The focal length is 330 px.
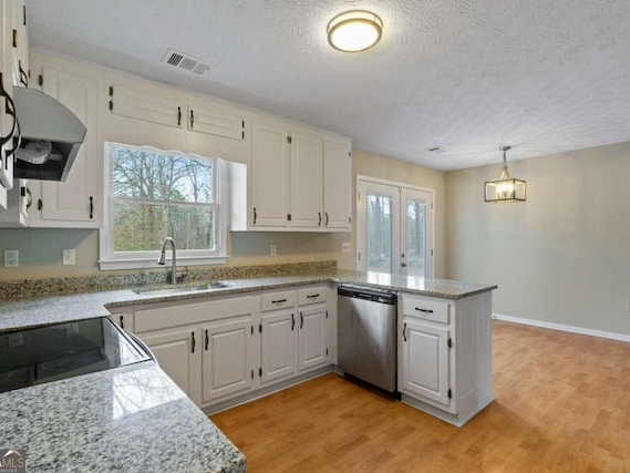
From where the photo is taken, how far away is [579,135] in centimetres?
372

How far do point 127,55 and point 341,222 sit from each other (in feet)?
7.68

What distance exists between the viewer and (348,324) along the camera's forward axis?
115 inches

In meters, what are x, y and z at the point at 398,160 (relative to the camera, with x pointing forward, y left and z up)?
(4.82, -1.20, 1.11)

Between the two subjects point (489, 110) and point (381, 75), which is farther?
point (489, 110)

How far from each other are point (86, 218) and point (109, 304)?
2.01 ft

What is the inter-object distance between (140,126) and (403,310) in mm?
2331

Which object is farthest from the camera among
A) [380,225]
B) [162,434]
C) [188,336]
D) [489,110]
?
[380,225]

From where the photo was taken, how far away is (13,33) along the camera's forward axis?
105cm

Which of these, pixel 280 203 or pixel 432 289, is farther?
pixel 280 203

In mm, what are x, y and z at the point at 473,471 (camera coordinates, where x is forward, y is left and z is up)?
(1823, -861, -1277)

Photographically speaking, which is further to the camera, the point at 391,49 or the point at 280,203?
the point at 280,203

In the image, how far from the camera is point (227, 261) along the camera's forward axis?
3017 millimetres

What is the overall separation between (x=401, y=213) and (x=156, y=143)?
347 centimetres

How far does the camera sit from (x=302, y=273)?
11.6 ft

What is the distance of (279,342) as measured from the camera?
2695 millimetres

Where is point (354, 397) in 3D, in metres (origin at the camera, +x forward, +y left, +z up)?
(2.63, -0.31, -1.27)

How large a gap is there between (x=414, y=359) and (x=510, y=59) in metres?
2.13

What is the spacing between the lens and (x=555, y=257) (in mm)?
4526

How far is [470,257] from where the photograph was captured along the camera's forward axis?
5.42 meters

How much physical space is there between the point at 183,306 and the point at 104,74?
5.30 feet

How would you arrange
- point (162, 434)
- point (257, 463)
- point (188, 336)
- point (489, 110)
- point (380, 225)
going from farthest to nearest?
point (380, 225) > point (489, 110) > point (188, 336) > point (257, 463) > point (162, 434)

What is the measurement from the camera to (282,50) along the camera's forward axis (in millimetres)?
2032
